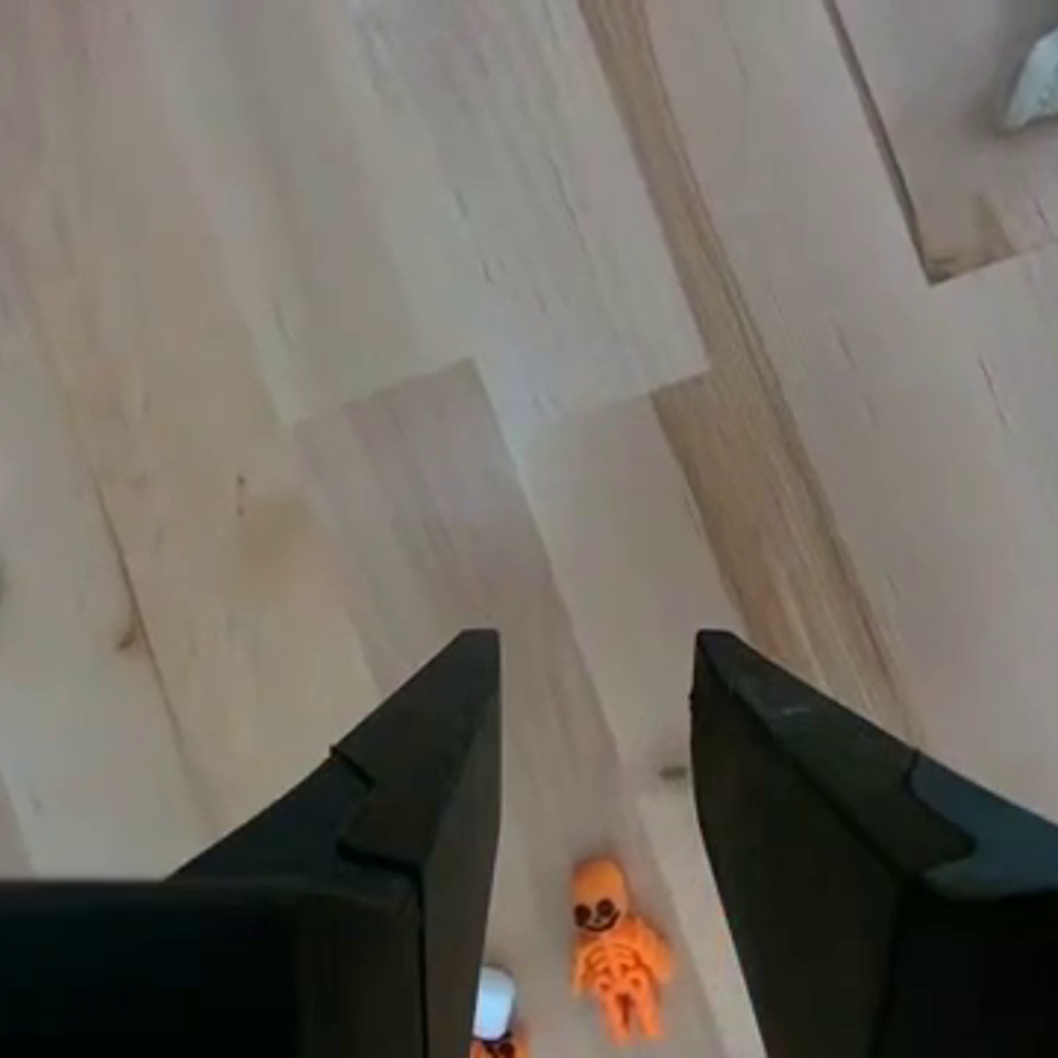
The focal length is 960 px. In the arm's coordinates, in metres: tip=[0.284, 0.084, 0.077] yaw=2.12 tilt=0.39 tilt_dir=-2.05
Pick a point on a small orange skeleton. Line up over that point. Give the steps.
Small orange skeleton: pixel (624, 956)
Spot straight below the gripper: (663, 605)
Offset right in the image: about -0.006 m
Offset up in the image: about -0.068 m
Image right, in the arm's axes = (cos(yaw), sin(yaw)) = (cos(2.12), sin(2.12)) = (-0.522, 0.853)
Image up, in the arm's axes = (-sin(yaw), cos(yaw)) = (-0.853, -0.522)
Move = offset right * image right + offset up * image up = -0.006 * (-0.522, 0.853) + (-0.068) * (-0.853, -0.522) = (0.061, 0.030) m
New position = tip + move = (0.284, 0.084) + (0.061, 0.030) = (0.345, 0.114) m
Length of the move = sqrt(0.061^2 + 0.030^2) = 0.068 m
Lined up before moving (within 0.02 m)? 0.068 >= 0.02, so no
